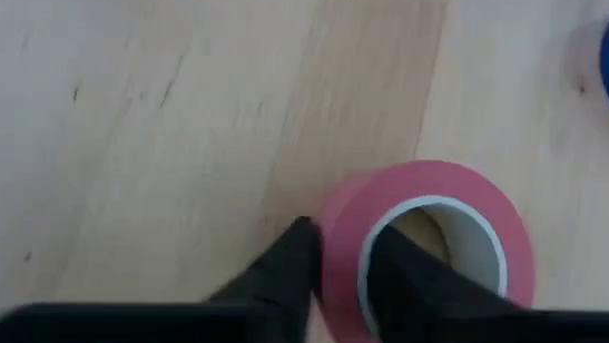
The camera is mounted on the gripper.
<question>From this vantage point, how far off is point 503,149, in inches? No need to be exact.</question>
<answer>5 in</answer>
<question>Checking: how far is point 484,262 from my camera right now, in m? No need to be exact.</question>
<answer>0.10 m</answer>
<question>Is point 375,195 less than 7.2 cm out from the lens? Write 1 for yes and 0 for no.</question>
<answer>0</answer>
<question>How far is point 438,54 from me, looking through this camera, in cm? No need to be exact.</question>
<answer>12 cm</answer>
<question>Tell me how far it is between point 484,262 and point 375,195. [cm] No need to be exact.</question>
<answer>4 cm</answer>
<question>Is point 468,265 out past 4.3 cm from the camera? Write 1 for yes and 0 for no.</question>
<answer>1</answer>
